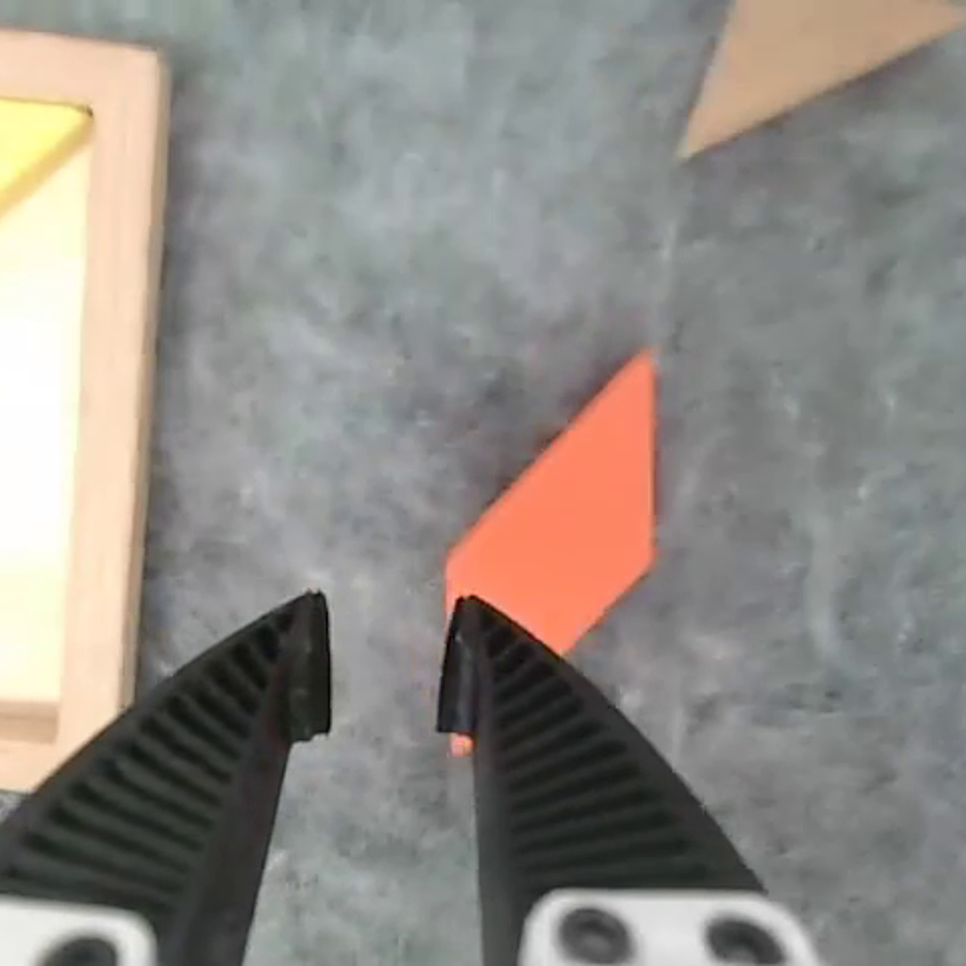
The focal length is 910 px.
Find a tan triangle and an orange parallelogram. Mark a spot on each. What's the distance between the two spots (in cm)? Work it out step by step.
Tan triangle: pixel (806, 49), depth ~ 14.7 cm
Orange parallelogram: pixel (562, 528), depth ~ 15.8 cm
Gap across the image ~ 8.5 cm
Depth gap = 15.8 - 14.7 = 1.1 cm
Distance = sqrt(gap across the image**2 + depth gap**2) = sqrt(8.5**2 + 1.1**2) = 8.6 cm
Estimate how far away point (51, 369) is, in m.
0.154
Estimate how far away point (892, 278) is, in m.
0.155
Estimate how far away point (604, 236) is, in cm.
15.4
